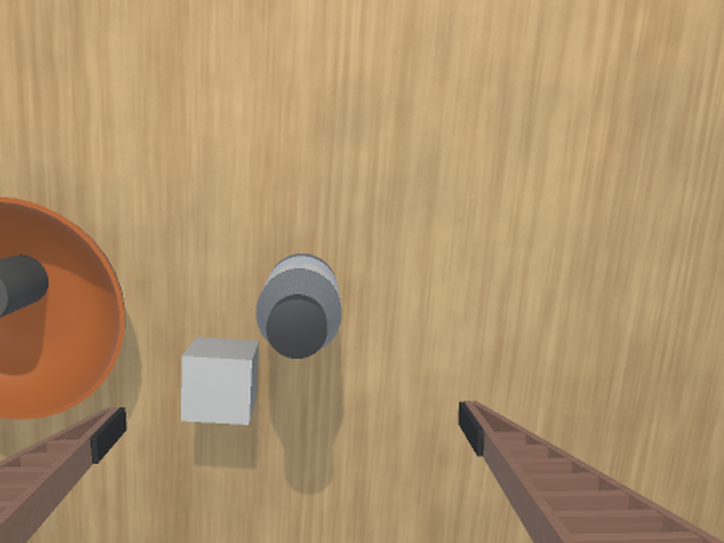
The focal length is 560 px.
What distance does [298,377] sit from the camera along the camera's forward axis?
0.388 metres

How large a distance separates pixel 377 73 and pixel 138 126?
15.4 centimetres

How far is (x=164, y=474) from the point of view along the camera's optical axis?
0.392 metres

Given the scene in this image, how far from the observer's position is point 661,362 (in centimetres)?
40.7

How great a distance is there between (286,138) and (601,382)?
0.276 meters

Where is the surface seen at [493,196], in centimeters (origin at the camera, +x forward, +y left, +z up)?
(37.9, -8.6, 4.9)

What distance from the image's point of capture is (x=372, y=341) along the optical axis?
15.28 inches

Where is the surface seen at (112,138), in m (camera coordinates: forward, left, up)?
(0.354, 0.158, 0.084)

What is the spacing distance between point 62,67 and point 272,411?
0.850ft

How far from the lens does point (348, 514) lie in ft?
1.339

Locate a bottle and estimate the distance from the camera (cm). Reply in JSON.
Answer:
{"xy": [299, 306], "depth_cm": 27.1}

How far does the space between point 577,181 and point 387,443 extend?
0.220m

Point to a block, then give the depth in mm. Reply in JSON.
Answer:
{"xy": [218, 380], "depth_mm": 340}

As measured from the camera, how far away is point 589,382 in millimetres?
405

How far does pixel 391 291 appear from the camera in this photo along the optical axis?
0.384 m

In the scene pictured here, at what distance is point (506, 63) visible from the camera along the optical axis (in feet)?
1.202

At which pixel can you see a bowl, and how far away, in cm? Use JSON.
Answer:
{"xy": [21, 345], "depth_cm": 36.5}
